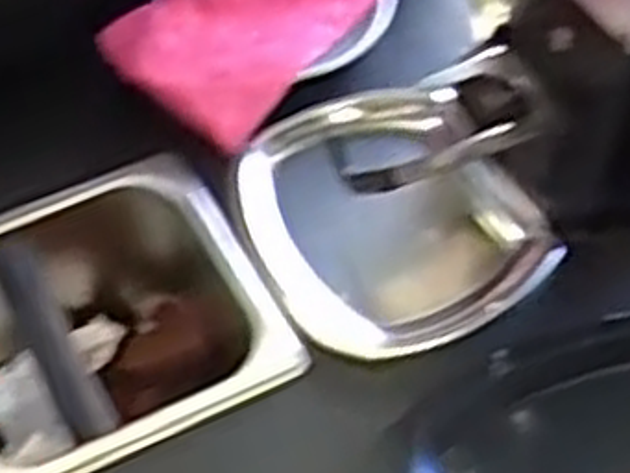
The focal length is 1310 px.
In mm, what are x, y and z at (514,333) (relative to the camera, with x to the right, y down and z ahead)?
(97, 47, 656)

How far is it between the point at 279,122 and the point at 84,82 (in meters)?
0.12

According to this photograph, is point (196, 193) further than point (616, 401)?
Yes

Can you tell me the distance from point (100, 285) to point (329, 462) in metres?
0.23

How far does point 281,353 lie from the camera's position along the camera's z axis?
0.65 meters

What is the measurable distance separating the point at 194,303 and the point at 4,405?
12.2 centimetres

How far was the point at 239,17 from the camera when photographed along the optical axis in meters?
0.75

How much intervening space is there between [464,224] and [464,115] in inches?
3.84

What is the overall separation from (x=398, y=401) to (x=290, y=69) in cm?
21.0

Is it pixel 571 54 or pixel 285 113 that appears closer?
pixel 571 54

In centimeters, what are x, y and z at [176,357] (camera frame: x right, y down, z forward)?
(-7.8, 6.8, 73.1)

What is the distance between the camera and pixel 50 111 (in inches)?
29.22

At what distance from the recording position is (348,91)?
29.49 inches

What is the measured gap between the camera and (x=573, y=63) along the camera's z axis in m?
0.66

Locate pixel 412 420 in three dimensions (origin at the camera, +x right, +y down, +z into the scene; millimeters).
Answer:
(46, 87, 631)

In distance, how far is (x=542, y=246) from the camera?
67.4 centimetres

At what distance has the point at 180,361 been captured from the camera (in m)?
0.73

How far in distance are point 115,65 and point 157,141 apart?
1.97 inches

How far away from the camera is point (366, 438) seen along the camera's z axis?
24.12 inches

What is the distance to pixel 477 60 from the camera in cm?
67.9
